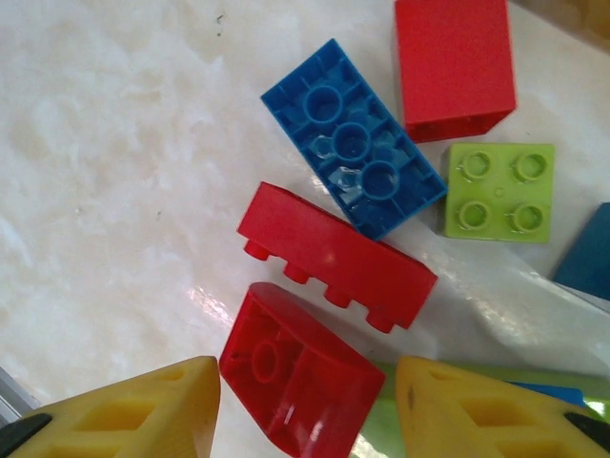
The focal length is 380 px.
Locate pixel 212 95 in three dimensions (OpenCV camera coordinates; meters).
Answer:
(-0.039, -0.058, 0.158)

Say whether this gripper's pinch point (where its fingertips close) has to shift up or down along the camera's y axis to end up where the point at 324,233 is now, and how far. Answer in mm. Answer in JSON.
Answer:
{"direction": "up", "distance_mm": 35}

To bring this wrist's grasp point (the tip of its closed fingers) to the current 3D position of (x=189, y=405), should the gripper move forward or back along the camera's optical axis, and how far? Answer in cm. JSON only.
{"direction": "back", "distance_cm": 2.2}

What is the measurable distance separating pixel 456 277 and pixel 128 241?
139 mm

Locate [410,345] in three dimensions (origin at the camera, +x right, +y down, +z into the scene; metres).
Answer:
(0.041, 0.044, 0.146)

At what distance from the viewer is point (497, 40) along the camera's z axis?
10.8cm

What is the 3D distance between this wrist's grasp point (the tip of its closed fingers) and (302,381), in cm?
1.4

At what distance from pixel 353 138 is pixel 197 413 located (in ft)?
0.309

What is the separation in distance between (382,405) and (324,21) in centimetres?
14.7

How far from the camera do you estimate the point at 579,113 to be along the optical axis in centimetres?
13.2

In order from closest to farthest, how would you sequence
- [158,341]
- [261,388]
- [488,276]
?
[261,388], [488,276], [158,341]

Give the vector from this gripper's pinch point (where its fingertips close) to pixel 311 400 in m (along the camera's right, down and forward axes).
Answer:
(0.001, 0.011, 0.011)

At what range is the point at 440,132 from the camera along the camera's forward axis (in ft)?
0.419

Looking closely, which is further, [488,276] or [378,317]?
[488,276]

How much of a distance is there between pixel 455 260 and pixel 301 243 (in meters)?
0.062

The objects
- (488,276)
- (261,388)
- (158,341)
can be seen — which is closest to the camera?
(261,388)

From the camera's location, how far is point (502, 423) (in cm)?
7.1

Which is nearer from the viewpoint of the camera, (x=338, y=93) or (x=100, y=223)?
(x=338, y=93)

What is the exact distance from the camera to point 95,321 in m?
0.171

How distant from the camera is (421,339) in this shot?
0.475ft

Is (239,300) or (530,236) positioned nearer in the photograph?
(530,236)

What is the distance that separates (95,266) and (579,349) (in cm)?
20.0

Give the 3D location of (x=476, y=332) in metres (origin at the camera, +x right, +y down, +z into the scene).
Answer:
(0.064, 0.037, 0.141)

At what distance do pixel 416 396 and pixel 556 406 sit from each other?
24 millimetres

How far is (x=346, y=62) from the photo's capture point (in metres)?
0.124

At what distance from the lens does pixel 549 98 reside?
0.134m

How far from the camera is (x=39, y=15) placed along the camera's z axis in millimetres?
173
